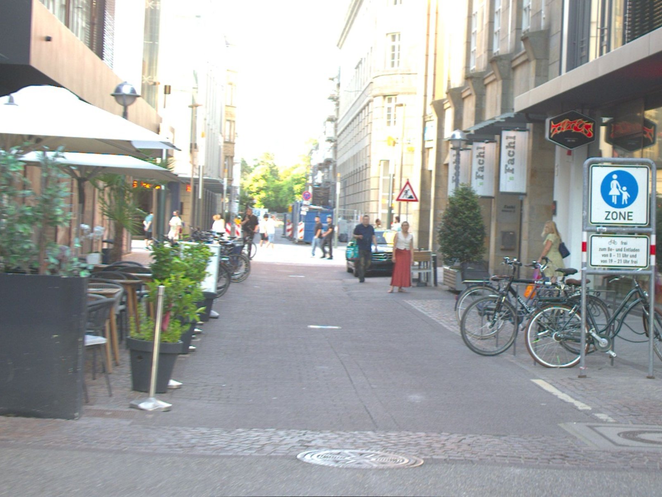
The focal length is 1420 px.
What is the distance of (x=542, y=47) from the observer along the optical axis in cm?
3279

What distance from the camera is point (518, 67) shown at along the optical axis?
37504 mm

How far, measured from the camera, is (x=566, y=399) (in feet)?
42.5

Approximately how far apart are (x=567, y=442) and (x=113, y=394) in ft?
12.9

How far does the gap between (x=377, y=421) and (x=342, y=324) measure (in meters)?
11.9

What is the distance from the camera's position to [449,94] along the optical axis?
57.5m

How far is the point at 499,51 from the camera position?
42.4 metres

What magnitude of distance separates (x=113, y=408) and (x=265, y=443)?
6.60 ft

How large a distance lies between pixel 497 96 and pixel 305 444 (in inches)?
1323

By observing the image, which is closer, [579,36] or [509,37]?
[579,36]

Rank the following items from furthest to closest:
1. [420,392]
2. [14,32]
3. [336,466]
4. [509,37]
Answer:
[509,37] → [14,32] → [420,392] → [336,466]

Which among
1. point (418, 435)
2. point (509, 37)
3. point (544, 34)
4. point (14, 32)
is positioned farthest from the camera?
point (509, 37)

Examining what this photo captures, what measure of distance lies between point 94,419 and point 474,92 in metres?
37.7

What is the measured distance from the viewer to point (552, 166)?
32793 millimetres

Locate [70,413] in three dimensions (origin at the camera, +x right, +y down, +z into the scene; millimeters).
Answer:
(-1834, 1148, 9957)

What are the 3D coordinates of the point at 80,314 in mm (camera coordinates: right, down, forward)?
(-1753, 456, 9913)

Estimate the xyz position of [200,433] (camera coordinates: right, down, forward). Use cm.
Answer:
(-94, 131, 1017)

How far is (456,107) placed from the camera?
170 feet

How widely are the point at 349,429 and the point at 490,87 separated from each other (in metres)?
32.7

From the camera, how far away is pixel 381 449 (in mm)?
9422

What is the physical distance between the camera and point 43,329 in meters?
9.91

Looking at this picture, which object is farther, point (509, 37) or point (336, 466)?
point (509, 37)
